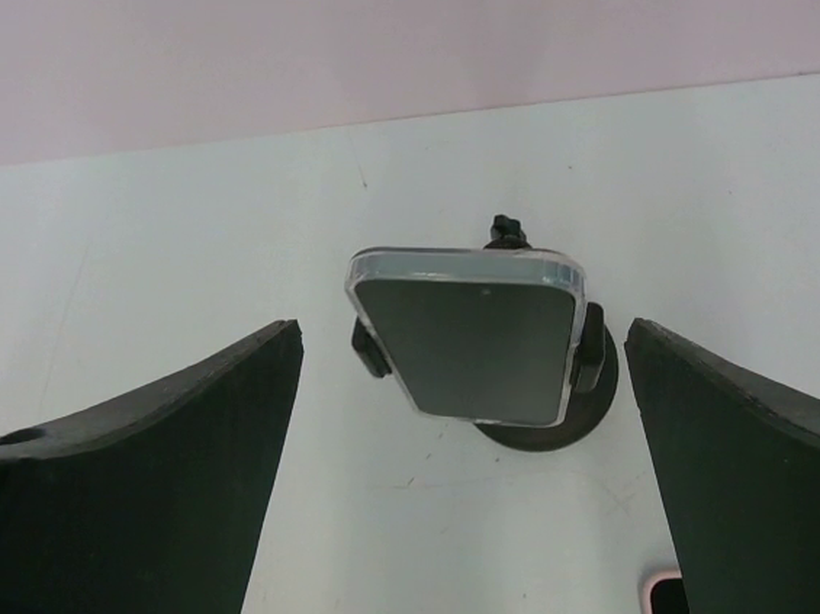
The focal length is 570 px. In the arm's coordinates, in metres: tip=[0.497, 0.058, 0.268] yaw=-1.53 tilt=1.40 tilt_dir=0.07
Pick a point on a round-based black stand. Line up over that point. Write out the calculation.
Round-based black stand: pixel (587, 410)
Where the gripper would land: (531, 480)
Offset right in the picture ~ 0.039 m
Offset up in the picture ~ 0.039 m
Picture right, in the arm's axes = (cos(yaw), sin(yaw)) = (cos(-1.53), sin(-1.53)) = (0.041, -0.999)
Picture up, in the arm's axes = (-sin(yaw), cos(yaw)) = (0.999, 0.041)
Move = offset right * picture right + offset up * picture up = 0.039 * (0.041, -0.999) + 0.039 * (0.999, 0.041) = (0.041, -0.037) m
Target = tip + move = (0.497, 0.058) + (0.041, -0.037) = (0.538, 0.021) m
Length of the move = sqrt(0.041**2 + (-0.037)**2) = 0.055 m
Lined up already (within 0.02 m)? 0.055 >= 0.02, so no
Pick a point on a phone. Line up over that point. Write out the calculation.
Phone: pixel (665, 592)
Where the gripper would land: (531, 480)
Offset right in the picture ~ 0.072 m
Offset up in the picture ~ -0.063 m
Picture right, in the arm's axes = (cos(yaw), sin(yaw)) = (cos(-1.53), sin(-1.53)) = (0.041, -0.999)
Picture up, in the arm's axes = (-sin(yaw), cos(yaw)) = (0.999, 0.041)
Move = offset right * picture right + offset up * picture up = 0.072 * (0.041, -0.999) + (-0.063) * (0.999, 0.041) = (-0.060, -0.075) m
Target = tip + move = (0.497, 0.058) + (-0.060, -0.075) = (0.437, -0.017) m
Length of the move = sqrt((-0.060)**2 + (-0.075)**2) = 0.096 m
Lined up already (within 0.02 m)? 0.096 >= 0.02, so no
